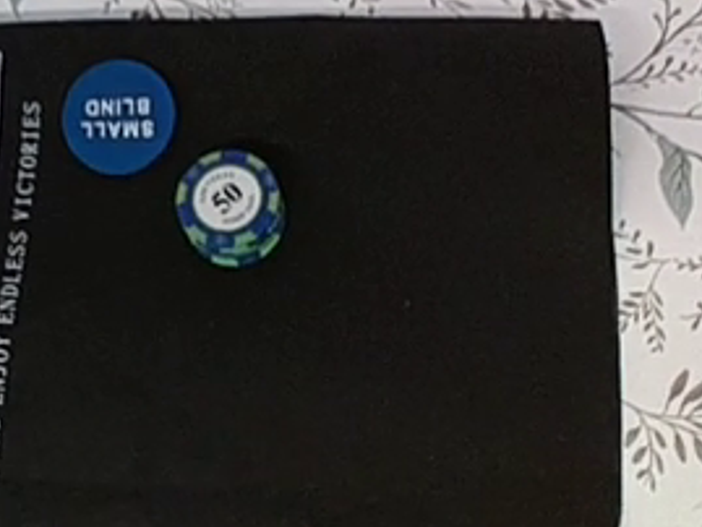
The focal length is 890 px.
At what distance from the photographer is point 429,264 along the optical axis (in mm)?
343

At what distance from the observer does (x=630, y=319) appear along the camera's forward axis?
338 millimetres

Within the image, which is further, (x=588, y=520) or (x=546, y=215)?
(x=546, y=215)

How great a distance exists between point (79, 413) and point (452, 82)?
19.8 cm

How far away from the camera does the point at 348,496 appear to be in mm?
318

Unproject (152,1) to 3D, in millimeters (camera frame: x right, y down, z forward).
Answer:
(-89, -120, 387)

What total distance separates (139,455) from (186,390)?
3.1cm

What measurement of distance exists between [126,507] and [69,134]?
15.4 centimetres

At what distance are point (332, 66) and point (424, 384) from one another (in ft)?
0.443

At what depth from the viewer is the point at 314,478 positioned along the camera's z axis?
320 mm

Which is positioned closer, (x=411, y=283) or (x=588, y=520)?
(x=588, y=520)

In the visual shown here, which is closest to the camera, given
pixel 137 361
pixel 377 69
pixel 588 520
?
pixel 588 520

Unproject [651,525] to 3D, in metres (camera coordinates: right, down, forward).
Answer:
(0.115, 0.098, 0.315)

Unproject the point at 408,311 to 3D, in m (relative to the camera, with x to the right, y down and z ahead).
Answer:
(0.022, 0.018, 0.338)

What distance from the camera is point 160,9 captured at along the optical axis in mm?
385

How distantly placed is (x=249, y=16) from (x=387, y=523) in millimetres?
222

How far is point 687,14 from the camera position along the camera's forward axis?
37.9 cm

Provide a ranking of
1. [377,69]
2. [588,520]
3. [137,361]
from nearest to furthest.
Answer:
1. [588,520]
2. [137,361]
3. [377,69]

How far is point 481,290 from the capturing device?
13.37 inches

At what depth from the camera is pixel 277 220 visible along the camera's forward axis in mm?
341

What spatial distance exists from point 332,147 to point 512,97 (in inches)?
2.99

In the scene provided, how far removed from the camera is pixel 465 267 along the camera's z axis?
341mm
